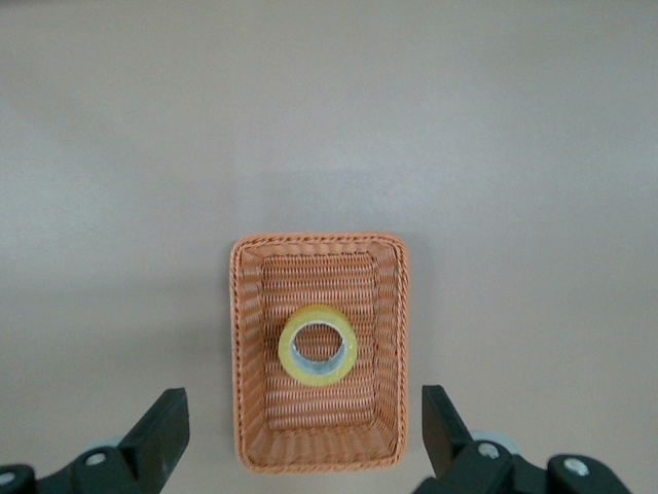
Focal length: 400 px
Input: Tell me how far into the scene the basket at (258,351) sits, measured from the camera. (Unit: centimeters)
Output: 59.7 cm.
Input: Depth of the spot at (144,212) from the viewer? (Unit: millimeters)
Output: 588 mm.
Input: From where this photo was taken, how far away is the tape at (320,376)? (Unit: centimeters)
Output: 57.5 cm.
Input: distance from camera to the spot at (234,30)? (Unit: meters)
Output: 0.574 m.
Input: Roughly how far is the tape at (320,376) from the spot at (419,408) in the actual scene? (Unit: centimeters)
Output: 17.7 cm.
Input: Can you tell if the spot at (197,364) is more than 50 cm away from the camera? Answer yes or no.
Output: Yes.
